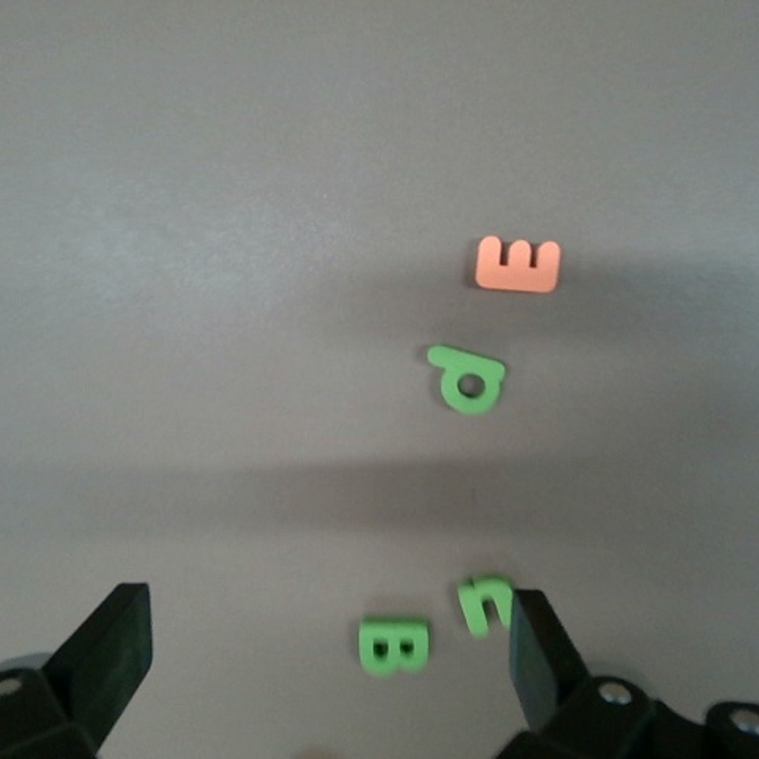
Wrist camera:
<question>Would a 2 inches slot accommodate the small green letter at (x=391, y=644) widthwise?</question>
<answer>yes</answer>
<question>Let me know the depth of the small green letter at (x=391, y=644). Report lengths in inches.</question>
<answer>Depth: 10.9 inches.</answer>
